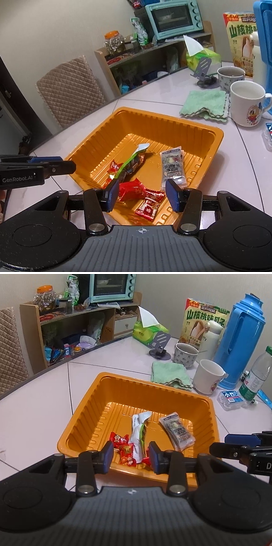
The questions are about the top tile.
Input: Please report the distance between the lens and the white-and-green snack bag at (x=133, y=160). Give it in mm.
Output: Somewhere near 313 millimeters.
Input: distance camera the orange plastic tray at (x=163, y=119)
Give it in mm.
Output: The camera is 317 millimeters from the orange plastic tray at (x=163, y=119).
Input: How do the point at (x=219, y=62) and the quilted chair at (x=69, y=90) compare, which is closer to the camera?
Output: Should be the point at (x=219, y=62).
